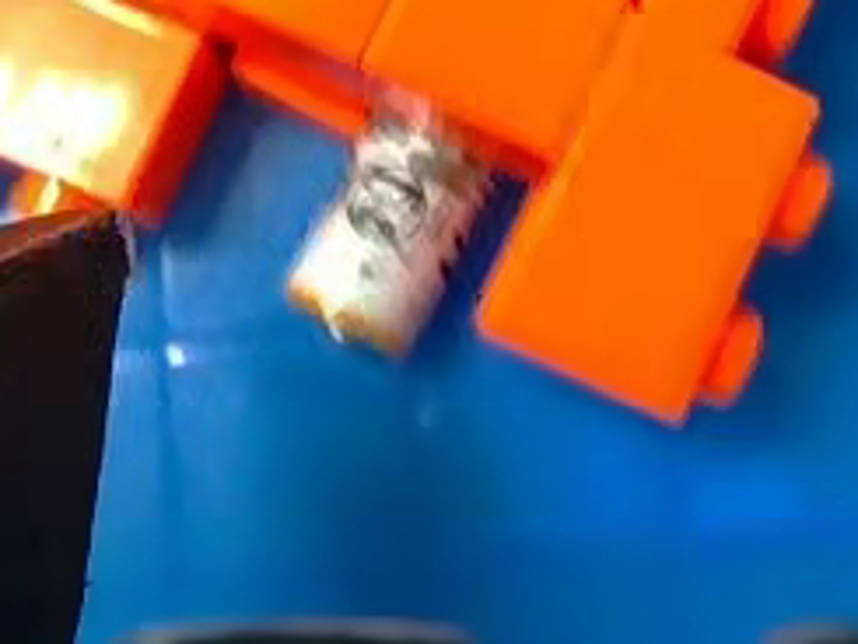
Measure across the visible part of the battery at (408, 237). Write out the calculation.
Actual size ≈ 1.2 cm
Endpoints: (338, 199), (458, 264)
Size in the image = √((458 − 338)² + (264 − 199)²) = 136 px
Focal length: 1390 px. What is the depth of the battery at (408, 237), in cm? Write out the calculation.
Distance from the camera = focal length × actual size / size in the image = 1390 × 1.2 / 136 = 12.3 cm
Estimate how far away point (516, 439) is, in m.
0.126
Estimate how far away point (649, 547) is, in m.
0.124
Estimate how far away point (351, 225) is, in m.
0.118
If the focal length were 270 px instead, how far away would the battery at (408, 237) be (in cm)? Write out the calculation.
Distance from the camera = focal length × actual size / size in the image = 270 × 1.2 / 136 = 2.4 cm
